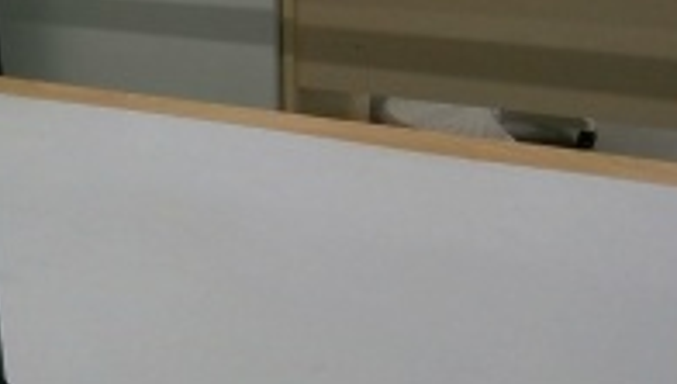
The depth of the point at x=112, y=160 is 0.4 meters.
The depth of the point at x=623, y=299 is 0.3 meters.
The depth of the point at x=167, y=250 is 0.3 meters.
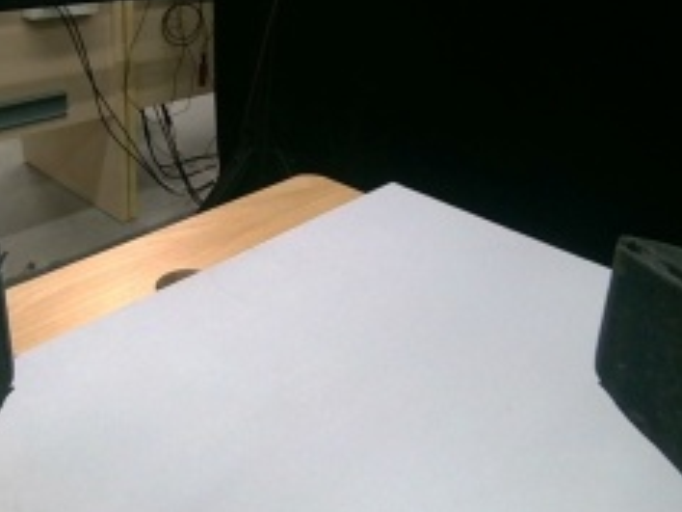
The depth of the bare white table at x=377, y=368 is 0.4 meters.
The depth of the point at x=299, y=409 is 0.4 meters.
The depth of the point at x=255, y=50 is 1.4 meters.
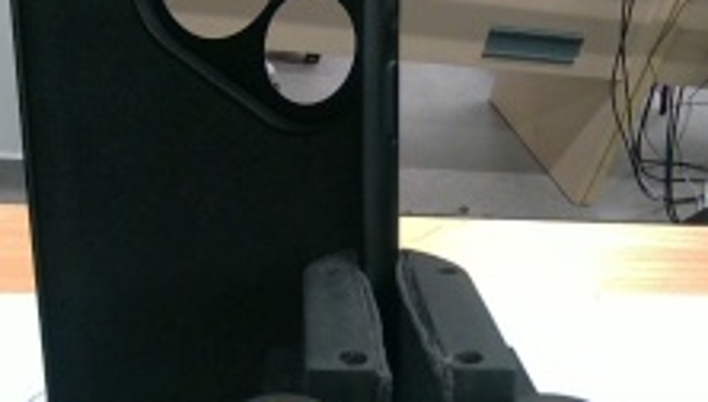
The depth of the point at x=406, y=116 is 2.0 meters.
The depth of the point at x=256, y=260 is 0.1 meters.
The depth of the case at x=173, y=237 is 0.1 meters.
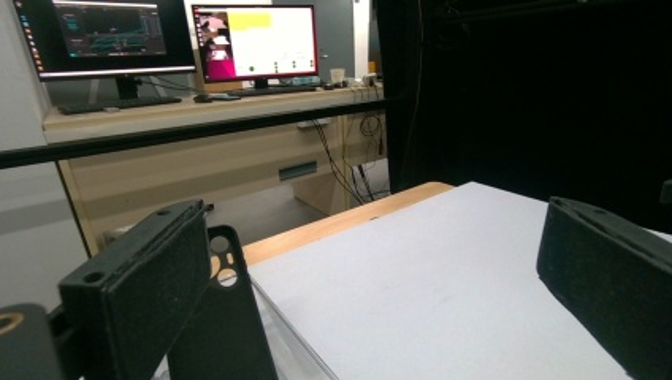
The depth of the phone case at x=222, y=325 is 0.3 meters.
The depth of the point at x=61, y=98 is 1.7 meters.
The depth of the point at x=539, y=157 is 1.3 meters.
